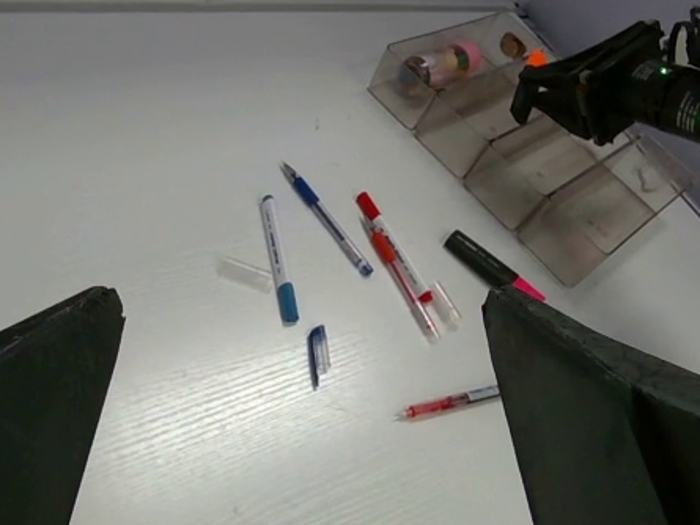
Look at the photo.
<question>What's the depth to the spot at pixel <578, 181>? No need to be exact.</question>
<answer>Roughly 26 in.</answer>
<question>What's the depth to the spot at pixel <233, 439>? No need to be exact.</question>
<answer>Roughly 16 in.</answer>
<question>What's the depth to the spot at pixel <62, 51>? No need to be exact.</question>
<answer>Roughly 22 in.</answer>
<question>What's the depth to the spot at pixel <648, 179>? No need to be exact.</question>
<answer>Roughly 29 in.</answer>
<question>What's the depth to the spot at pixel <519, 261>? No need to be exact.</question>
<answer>Roughly 24 in.</answer>
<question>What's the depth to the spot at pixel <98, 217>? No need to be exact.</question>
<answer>Roughly 18 in.</answer>
